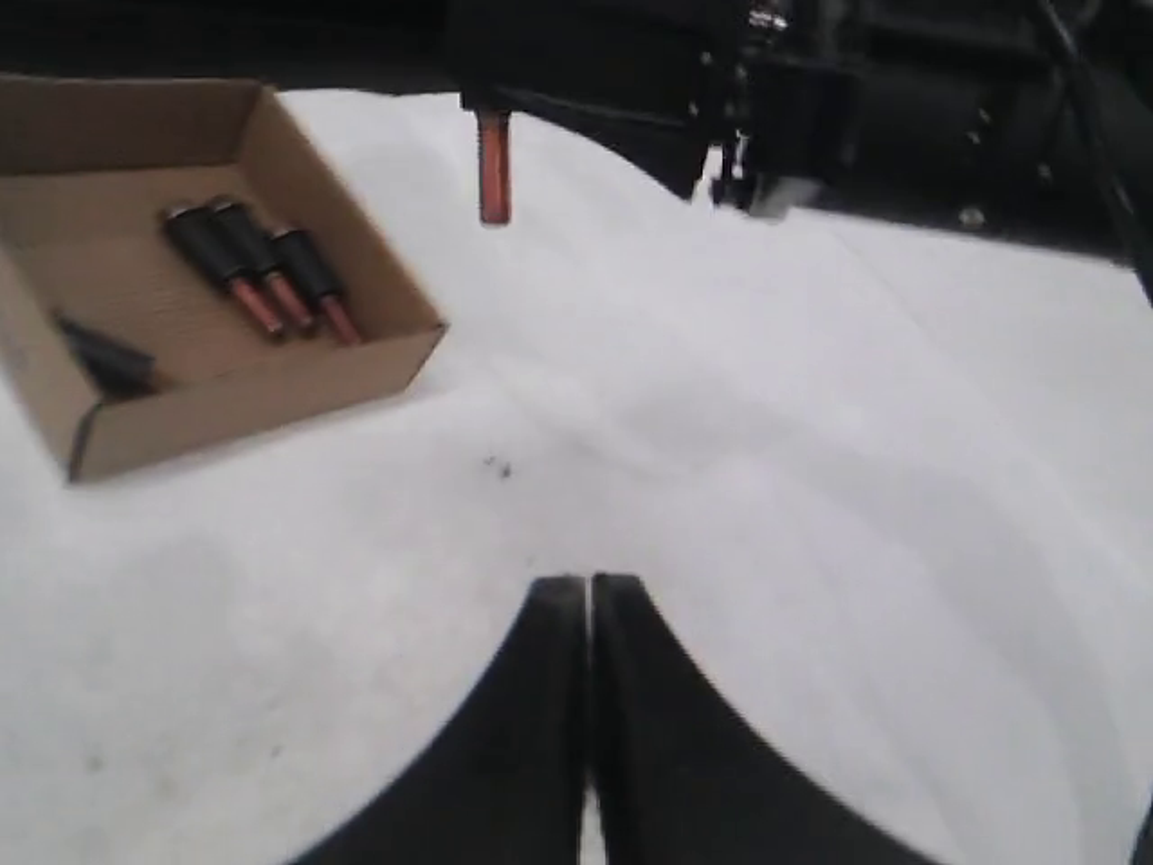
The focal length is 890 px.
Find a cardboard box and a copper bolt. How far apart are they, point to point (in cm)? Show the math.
Cardboard box: pixel (98, 154), depth ≈ 38.8 cm
Copper bolt: pixel (254, 305), depth ≈ 38.2 cm
Gap across the image ≈ 9.5 cm
Depth gap = 38.8 − 38.2 = 0.6 cm
Straight-line distance = √(gap across the image² + depth gap²) = √(9.5² + 0.6²) = 9.5 cm
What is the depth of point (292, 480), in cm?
34.5
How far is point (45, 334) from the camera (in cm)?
29.0
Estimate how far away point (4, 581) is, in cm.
27.5
